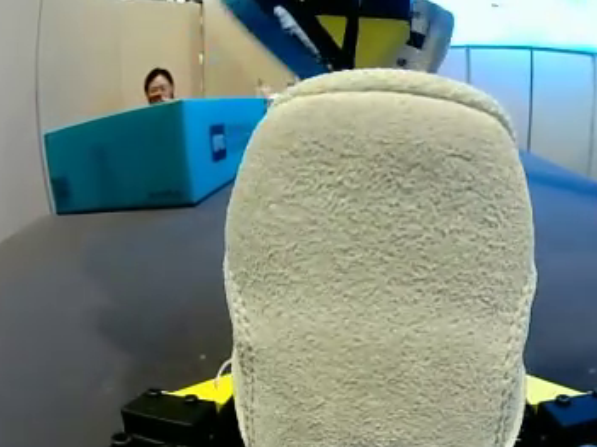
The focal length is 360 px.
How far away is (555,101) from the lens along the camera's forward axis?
167.7 centimetres

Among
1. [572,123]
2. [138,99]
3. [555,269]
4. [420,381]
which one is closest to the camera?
[420,381]

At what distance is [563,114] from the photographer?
167.2cm

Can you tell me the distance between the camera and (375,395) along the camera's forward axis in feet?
0.212

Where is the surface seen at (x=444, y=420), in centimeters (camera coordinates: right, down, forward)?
(2.8, 4.0, 6.1)

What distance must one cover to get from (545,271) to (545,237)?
0.078 metres

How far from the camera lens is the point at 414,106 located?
0.066 m

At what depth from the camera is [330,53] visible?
0.460ft

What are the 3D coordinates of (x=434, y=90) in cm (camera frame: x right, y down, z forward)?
(2.7, -2.8, 6.7)

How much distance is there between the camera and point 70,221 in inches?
18.92

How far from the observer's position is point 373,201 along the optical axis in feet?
0.221

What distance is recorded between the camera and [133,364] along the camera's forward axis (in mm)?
175

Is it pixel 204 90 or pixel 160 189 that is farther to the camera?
pixel 204 90

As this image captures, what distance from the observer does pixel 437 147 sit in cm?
6.4

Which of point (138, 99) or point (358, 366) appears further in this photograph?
point (138, 99)

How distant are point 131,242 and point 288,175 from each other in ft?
1.131

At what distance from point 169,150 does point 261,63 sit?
7.513 feet

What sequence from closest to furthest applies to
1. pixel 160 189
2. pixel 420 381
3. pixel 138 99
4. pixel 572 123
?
1. pixel 420 381
2. pixel 160 189
3. pixel 572 123
4. pixel 138 99

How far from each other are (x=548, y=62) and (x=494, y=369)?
7.702 ft

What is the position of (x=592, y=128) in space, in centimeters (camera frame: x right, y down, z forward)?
(174.1, -62.0, 158.9)

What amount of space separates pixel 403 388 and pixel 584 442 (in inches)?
1.85

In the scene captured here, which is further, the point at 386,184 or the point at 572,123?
the point at 572,123

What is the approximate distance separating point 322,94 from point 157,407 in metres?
0.086
